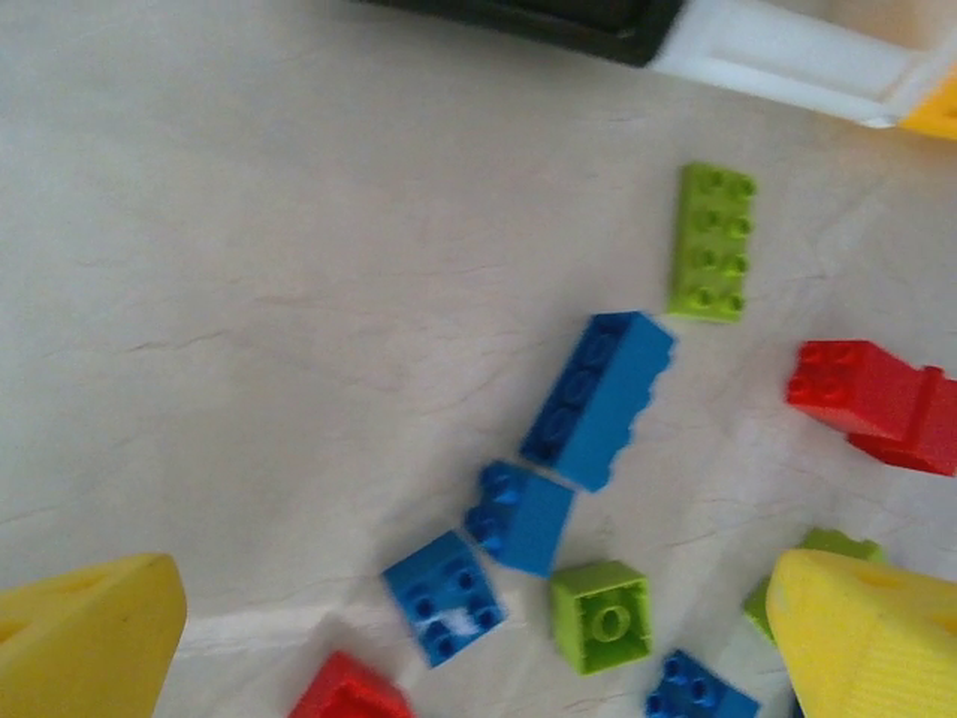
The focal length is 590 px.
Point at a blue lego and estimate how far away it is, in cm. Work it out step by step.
Position in the image: (576, 437)
Endpoints: (560, 473), (642, 315)
Apparent span = √((642 − 560)² + (473 − 315)²) = 178 px
Physical span ≈ 6.2 cm
Depth = focal length × physical span ÷ apparent span = 590 × 6.2 ÷ 178 = 20.6 cm
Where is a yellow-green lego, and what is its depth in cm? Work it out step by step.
Position in the image: (715, 225)
Endpoints: (705, 318), (721, 168)
Apparent span = √((721 − 705)² + (318 − 168)²) = 151 px
Physical span ≈ 6.2 cm
Depth = focal length × physical span ÷ apparent span = 590 × 6.2 ÷ 151 = 24.2 cm
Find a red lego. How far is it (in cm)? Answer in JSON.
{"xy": [856, 388], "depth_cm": 24.0}
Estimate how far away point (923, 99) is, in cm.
23.7
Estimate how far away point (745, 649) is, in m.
0.265
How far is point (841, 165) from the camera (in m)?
0.276
